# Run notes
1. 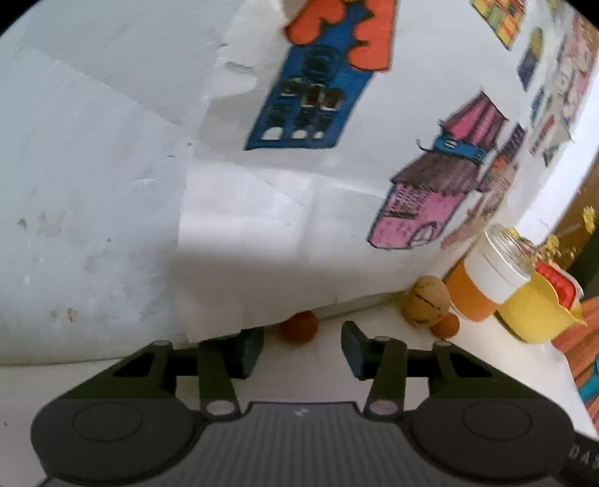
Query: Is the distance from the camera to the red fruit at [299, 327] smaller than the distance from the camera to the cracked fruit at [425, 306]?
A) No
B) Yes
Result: B)
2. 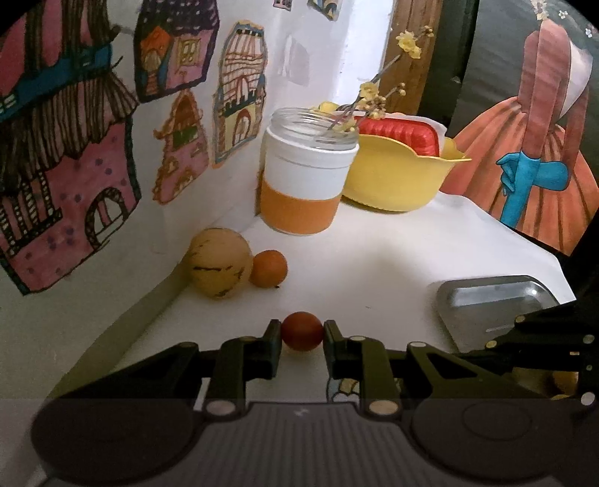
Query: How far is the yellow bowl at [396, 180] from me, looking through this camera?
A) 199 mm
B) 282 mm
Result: B)
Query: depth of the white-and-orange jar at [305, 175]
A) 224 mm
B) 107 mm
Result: A)
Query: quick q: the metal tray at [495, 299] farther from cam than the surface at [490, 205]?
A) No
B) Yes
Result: A)
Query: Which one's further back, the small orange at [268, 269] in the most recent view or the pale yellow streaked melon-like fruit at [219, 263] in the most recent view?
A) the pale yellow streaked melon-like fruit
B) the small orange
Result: B)
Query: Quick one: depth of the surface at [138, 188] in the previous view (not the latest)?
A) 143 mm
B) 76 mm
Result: B)
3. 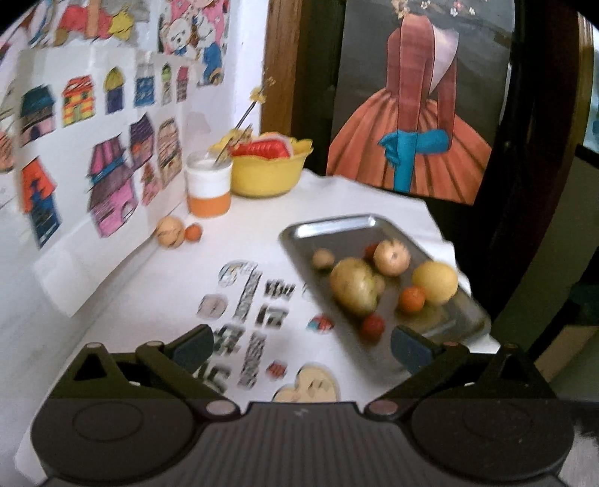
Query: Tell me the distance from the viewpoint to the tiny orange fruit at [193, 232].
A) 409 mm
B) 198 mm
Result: A)
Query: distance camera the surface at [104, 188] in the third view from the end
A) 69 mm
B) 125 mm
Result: A)
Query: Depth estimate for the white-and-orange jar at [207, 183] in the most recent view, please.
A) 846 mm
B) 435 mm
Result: B)
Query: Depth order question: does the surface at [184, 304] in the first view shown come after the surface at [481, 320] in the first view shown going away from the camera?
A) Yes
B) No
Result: B)
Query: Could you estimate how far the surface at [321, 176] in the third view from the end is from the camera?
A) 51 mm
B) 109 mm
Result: B)
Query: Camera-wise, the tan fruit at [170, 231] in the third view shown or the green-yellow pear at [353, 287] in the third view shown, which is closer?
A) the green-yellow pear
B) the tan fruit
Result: A)
